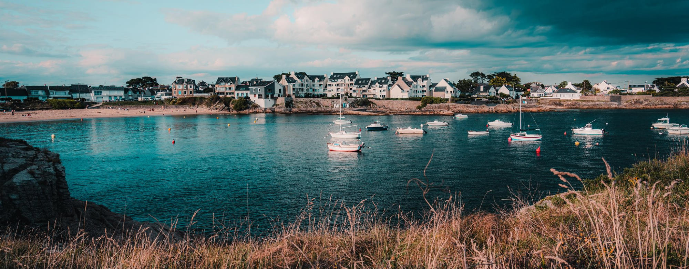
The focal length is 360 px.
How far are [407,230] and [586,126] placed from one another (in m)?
56.2

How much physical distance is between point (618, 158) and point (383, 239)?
37.7m

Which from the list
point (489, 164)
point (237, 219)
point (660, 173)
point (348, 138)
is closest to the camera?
point (660, 173)

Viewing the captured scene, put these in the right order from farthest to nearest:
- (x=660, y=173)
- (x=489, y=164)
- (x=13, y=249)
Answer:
(x=489, y=164) > (x=660, y=173) > (x=13, y=249)

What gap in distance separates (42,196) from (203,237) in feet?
30.6

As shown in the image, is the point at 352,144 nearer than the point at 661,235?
No

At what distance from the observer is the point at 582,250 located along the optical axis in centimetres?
497

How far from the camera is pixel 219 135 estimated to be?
5784 cm

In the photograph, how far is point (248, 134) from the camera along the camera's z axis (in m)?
59.9

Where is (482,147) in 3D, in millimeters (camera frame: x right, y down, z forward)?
(16600, 1600, 43688)

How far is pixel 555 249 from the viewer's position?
4562mm

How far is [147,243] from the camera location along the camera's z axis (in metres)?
6.54

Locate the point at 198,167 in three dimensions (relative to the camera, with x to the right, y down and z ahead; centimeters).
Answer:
(-1343, 303, 3334)

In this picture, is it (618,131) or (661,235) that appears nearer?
(661,235)

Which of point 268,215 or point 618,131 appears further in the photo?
point 618,131

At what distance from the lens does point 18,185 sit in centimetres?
1244

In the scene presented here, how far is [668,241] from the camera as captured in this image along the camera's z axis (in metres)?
5.30

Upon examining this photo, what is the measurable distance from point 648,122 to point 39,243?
93.4 metres

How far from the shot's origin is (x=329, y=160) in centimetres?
3697

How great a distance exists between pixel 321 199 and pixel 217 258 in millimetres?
16498

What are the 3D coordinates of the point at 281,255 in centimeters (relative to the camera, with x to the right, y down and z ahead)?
(-112, 214, 643)

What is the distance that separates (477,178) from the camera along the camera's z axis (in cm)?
2770

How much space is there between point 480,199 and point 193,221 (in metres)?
17.0
